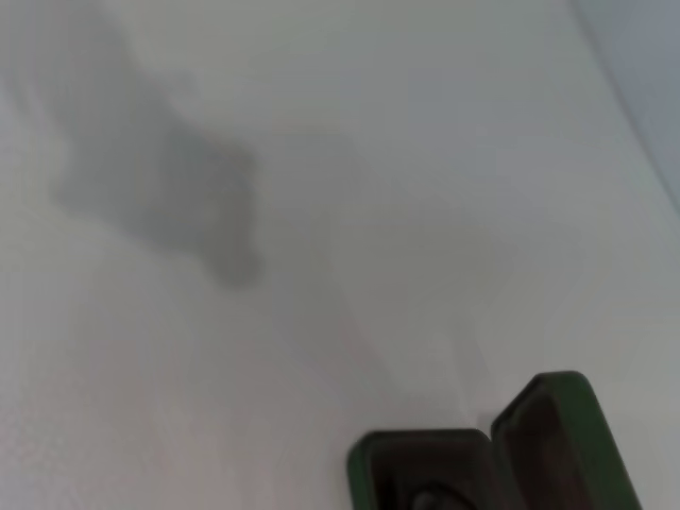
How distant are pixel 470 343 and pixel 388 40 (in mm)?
174

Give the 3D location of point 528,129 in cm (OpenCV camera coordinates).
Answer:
(10.3, -7.3, 36.9)

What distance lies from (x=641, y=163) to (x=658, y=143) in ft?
0.05

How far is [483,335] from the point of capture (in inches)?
11.44

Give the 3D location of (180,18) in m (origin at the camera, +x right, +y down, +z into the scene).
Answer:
(-0.077, -0.110, 0.298)

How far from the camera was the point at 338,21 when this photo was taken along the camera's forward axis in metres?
0.34

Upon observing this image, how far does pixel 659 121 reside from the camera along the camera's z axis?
0.39 meters

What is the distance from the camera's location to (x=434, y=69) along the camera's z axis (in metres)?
0.36

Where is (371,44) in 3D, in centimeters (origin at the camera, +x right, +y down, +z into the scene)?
(1.3, -11.4, 34.6)

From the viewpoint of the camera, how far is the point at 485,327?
0.961ft

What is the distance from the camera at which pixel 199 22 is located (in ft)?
0.99

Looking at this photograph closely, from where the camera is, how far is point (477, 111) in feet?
1.17

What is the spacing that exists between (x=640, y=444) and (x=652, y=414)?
1.9 centimetres

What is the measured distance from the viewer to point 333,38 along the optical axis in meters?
0.34

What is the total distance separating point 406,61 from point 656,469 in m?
0.24

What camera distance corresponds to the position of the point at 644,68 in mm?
397
